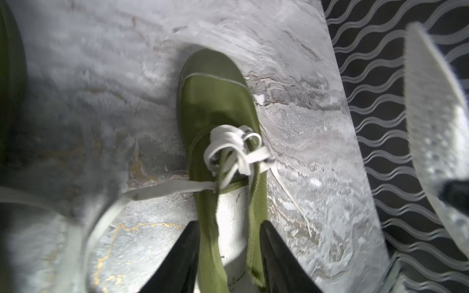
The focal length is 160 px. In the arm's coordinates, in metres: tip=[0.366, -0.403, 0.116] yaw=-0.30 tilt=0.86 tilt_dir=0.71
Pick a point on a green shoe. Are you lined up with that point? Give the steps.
Green shoe: at (215, 101)
Where the gripper would land, going straight down: (182, 207)
Offset right in the picture ≈ 0.017 m
Offset up in the picture ≈ 0.105 m
Picture right, in the arm's axes = (cos(yaw), sin(yaw)) = (cos(-0.30), sin(-0.30)) = (0.955, -0.296)
Picture up, in the arm's axes = (-sin(yaw), cos(yaw)) = (0.296, 0.955)
Move = offset right × picture right + offset up × picture up = 0.017 × (0.955, -0.296) + 0.105 × (0.296, 0.955) = (0.047, 0.095) m
Target = tip + move = (0.366, -0.403) + (0.047, 0.095) = (0.413, -0.308) m
Distance to move = √(0.047² + 0.095²) = 0.106 m
Lined up (within 0.02 m)? 0.106 ≥ 0.02, so no
